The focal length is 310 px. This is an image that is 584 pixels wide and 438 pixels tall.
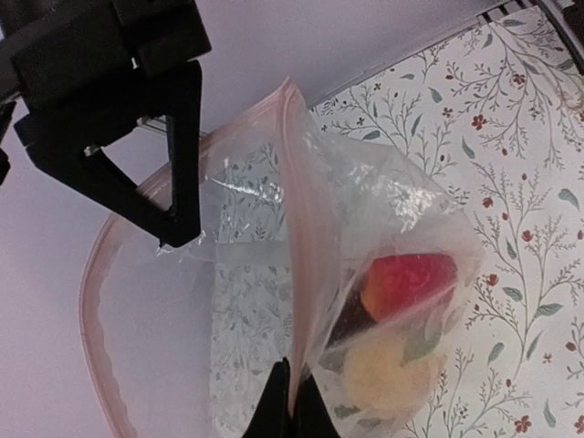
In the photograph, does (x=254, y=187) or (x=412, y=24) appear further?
(x=254, y=187)

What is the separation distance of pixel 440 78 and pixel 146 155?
0.596 meters

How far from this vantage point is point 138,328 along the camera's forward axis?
0.534 metres

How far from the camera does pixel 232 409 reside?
0.513 meters

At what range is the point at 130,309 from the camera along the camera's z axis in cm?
53.2

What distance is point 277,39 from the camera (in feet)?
1.501

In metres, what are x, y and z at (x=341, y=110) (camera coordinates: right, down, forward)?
(0.085, -0.169, 0.482)

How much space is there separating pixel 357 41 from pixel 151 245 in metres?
0.538

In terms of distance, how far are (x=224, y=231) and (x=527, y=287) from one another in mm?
569

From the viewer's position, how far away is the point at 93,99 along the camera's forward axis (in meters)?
0.077

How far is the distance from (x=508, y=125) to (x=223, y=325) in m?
0.591

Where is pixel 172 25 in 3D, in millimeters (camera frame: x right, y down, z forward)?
(-29, -46, 62)

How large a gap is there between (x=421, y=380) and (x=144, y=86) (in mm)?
348

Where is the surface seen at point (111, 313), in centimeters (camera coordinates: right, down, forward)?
(-33.8, 18.7, 50.6)

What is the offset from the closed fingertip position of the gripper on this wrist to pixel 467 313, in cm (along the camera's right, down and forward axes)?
(18.2, 4.9, 17.9)

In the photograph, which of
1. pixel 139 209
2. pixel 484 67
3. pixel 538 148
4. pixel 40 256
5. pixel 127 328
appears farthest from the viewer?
pixel 127 328

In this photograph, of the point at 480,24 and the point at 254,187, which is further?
the point at 254,187

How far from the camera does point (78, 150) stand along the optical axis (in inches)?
3.28

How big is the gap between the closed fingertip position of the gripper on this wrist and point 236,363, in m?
0.505

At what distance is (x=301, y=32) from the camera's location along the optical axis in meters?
0.441

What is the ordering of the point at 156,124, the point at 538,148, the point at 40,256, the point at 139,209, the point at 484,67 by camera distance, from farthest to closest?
the point at 156,124, the point at 40,256, the point at 484,67, the point at 538,148, the point at 139,209

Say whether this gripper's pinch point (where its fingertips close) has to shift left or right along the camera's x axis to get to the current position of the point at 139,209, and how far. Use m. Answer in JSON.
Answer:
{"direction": "left", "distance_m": 0.059}

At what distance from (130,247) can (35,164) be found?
0.535m

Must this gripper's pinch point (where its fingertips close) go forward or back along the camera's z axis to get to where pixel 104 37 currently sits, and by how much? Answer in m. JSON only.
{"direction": "back", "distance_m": 0.040}

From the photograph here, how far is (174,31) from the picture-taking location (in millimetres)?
64

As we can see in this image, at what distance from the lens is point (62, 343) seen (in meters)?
0.427
